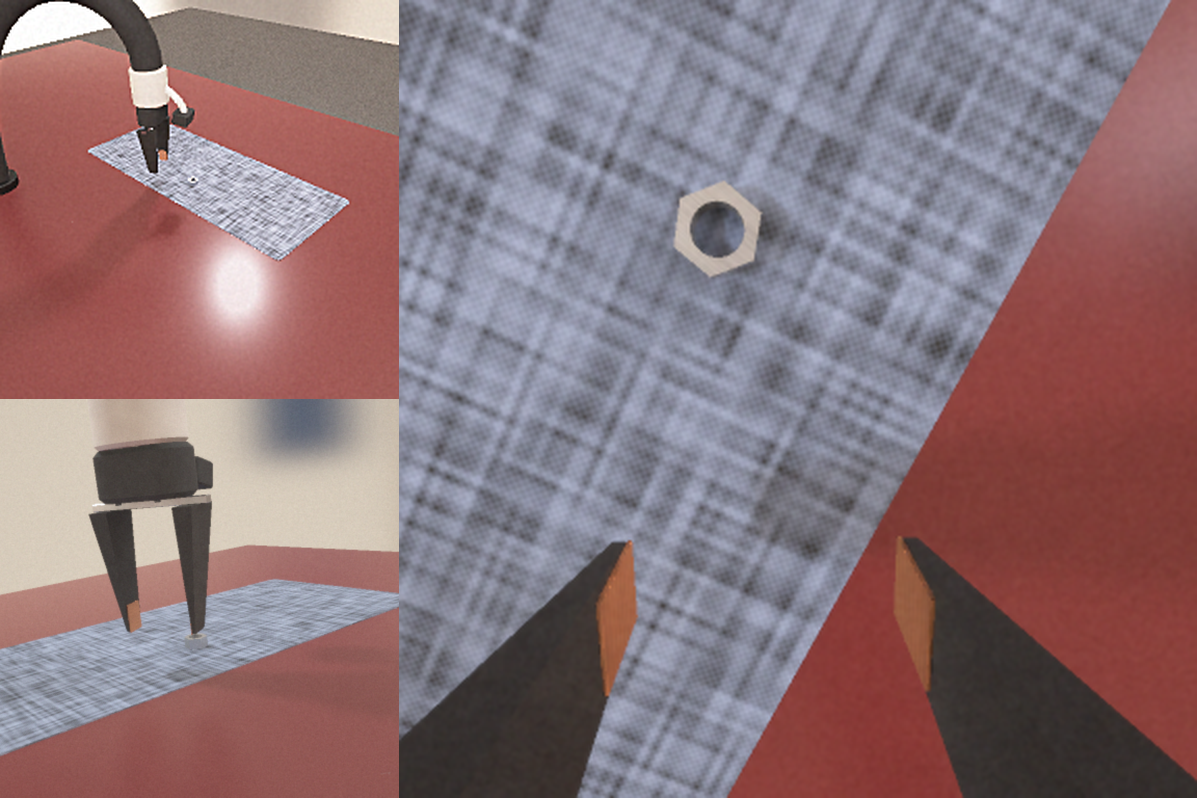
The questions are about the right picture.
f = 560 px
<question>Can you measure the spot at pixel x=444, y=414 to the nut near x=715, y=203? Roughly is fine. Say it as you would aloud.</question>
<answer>nine centimetres</answer>
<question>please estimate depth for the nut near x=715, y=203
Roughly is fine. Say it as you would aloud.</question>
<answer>thirteen centimetres</answer>
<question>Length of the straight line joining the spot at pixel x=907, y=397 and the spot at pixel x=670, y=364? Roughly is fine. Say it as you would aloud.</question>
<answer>six centimetres</answer>
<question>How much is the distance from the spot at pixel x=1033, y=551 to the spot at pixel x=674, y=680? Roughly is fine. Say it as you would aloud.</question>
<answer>eleven centimetres</answer>
